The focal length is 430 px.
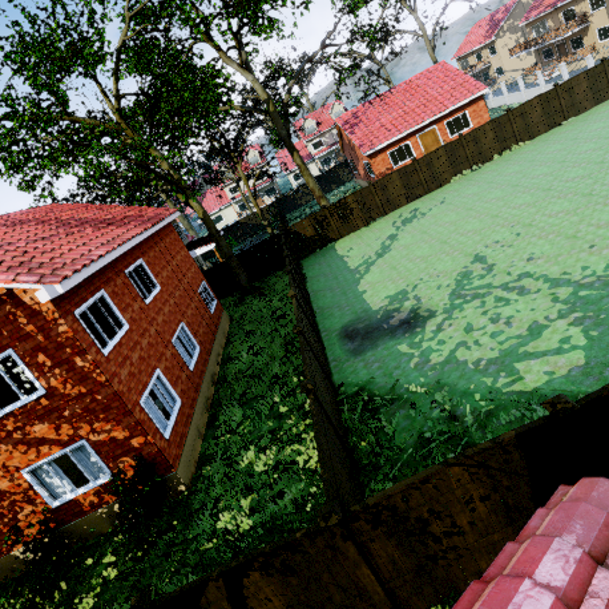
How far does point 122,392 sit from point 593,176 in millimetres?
19732

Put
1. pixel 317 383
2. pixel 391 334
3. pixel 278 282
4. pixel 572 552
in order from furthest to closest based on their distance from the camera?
pixel 278 282 > pixel 391 334 > pixel 317 383 > pixel 572 552

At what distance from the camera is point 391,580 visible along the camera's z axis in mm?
6521

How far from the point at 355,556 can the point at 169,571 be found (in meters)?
5.67

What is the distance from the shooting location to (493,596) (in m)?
2.20

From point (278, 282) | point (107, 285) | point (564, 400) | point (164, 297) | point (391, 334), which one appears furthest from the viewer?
point (278, 282)

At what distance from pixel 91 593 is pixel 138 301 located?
811 centimetres

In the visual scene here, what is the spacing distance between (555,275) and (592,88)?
21729 mm

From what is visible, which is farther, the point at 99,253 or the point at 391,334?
the point at 391,334

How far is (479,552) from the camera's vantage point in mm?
6478

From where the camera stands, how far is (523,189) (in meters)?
20.3

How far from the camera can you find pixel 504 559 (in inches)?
103

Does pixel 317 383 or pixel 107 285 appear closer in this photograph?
pixel 317 383

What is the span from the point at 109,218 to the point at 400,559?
16.8 meters

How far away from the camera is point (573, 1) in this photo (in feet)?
138

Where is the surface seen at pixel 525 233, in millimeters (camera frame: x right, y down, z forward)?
(8443, -2761, 16185)

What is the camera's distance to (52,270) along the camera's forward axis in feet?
34.0

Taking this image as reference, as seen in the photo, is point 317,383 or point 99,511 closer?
point 317,383

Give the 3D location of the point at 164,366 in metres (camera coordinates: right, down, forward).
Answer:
(-4.66, 2.00, 14.21)

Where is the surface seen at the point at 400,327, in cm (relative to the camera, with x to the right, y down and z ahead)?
(327, 75, 1459)

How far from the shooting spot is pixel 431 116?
32052mm

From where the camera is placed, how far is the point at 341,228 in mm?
28252

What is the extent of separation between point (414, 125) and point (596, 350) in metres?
27.1
